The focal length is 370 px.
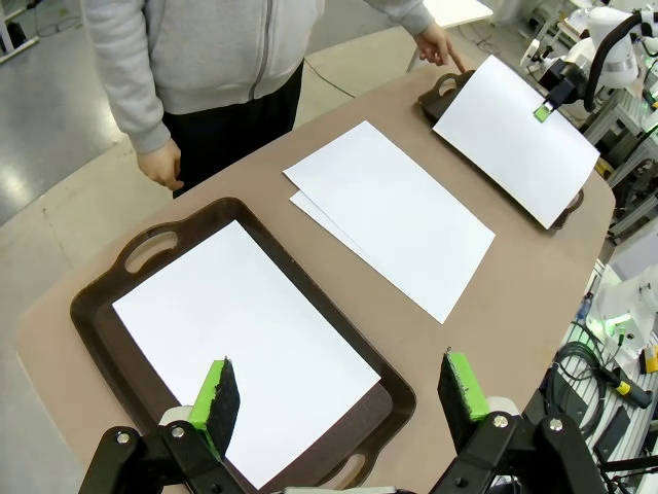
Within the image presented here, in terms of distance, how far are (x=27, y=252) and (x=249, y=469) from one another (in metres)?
1.537

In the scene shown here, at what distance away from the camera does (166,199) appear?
4.918 feet

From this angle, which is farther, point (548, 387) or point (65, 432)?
point (548, 387)

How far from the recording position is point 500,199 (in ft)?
2.144

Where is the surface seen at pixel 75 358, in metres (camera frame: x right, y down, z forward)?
(-0.332, 0.140, 0.397)

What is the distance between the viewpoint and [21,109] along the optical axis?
1.570 m

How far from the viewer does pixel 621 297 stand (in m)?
0.696

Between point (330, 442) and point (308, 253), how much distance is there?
257mm

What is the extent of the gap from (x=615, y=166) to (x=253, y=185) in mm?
2554

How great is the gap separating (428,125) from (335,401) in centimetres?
55.0

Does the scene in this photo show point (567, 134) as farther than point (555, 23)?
No

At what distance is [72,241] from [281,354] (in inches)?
53.92

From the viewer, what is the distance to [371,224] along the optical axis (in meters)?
0.568

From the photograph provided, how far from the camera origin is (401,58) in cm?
236.4

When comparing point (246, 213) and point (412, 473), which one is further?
point (246, 213)

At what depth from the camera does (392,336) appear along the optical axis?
496mm

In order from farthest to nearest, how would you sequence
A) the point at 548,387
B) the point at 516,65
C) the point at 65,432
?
1. the point at 516,65
2. the point at 548,387
3. the point at 65,432

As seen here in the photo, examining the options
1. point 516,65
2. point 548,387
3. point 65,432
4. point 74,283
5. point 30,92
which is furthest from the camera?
point 516,65

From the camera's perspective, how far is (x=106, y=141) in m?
1.577

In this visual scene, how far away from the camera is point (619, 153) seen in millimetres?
1898

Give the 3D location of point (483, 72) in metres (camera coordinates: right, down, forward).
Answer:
(0.297, -0.341, 0.607)

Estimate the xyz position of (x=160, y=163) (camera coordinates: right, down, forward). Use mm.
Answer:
(-274, -146, 558)

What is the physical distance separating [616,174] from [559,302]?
1.694 m
